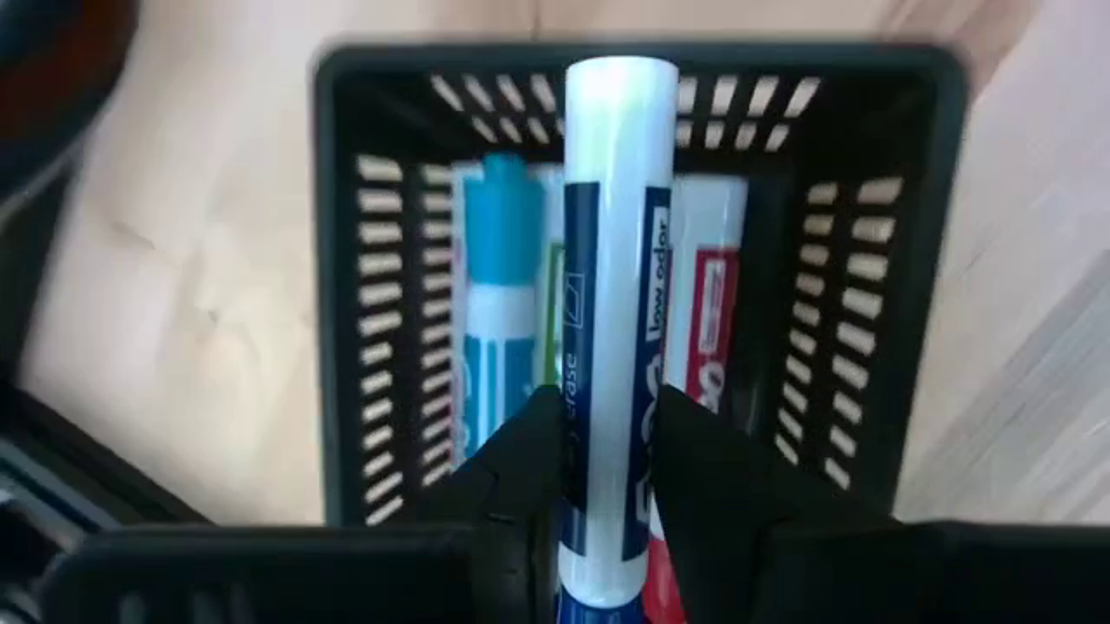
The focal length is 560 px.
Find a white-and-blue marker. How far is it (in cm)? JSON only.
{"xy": [621, 87], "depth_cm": 8.3}
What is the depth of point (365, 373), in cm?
12.6
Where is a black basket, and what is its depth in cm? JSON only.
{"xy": [845, 155], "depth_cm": 11.2}
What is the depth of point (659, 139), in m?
0.086
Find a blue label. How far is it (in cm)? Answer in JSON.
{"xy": [580, 193], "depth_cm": 8.8}
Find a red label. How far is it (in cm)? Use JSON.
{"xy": [718, 260], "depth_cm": 12.9}
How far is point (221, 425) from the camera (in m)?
0.192
